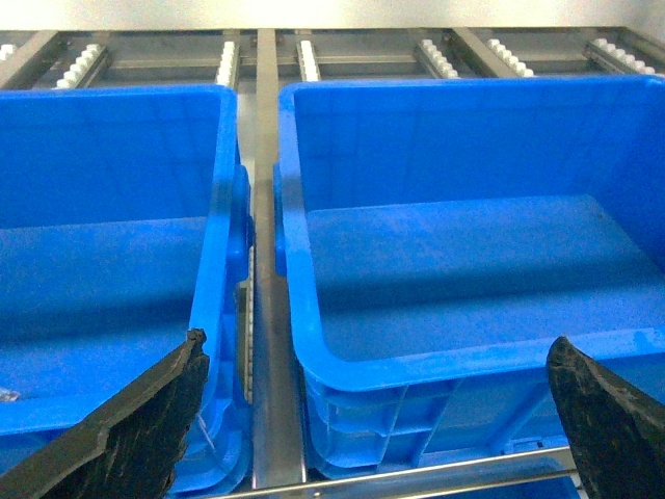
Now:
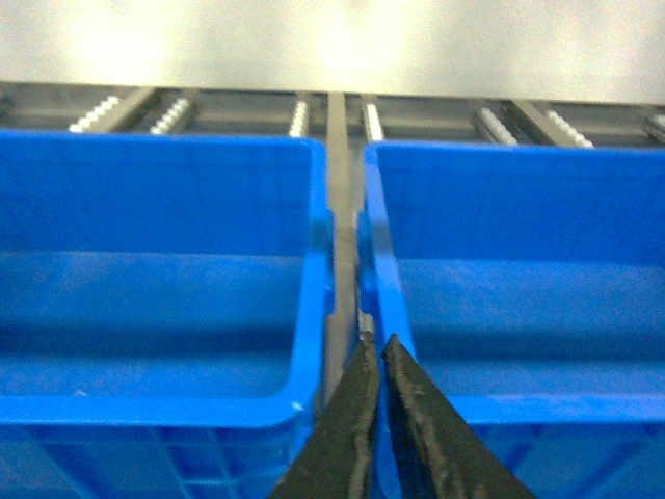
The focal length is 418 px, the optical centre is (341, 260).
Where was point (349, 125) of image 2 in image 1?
[282, 65]
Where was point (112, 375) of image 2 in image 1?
[29, 363]
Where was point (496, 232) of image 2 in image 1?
[431, 173]
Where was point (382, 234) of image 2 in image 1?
[293, 188]
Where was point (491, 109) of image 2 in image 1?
[433, 40]
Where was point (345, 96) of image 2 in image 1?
[276, 32]
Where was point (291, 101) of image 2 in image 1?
[217, 41]
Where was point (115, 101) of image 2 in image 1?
[10, 51]
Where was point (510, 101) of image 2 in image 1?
[452, 30]
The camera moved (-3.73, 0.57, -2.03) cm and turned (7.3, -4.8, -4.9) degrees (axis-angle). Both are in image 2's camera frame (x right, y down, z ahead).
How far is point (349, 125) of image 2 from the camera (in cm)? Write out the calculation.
Match in image 1: (282, 65)
Lens distortion: small
Corrected for the turn = (282, 65) rotated by (-7.3, 4.8, 4.9) degrees = (333, 125)
Shift in x = 333 - 349 = -16 px
Pixels from centre = 333 - 341 = -8 px
Depth = (focal length · move right - pixels from centre · move ahead) / shift = (418 · (-3.73) - (-8) · (-2.03)) / (-16) = (-1559.14 - 16.24) / (-16) = -1575.38 / (-16) = 98.5 cm
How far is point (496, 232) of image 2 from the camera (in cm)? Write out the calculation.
Match in image 1: (431, 173)
Lens distortion: small
Corrected for the turn = (431, 173) rotated by (-7.3, 4.8, 4.9) degrees = (471, 236)
Shift in x = 471 - 496 = -25 px
Pixels from centre = 471 - 341 = 130 px
Depth = (focal length · move right - pixels from centre · move ahead) / shift = (418 · (-3.73) - 130 · (-2.03)) / (-25) = (-1559.14 - (-263.9)) / (-25) = -1295.24 / (-25) = 51.8 cm
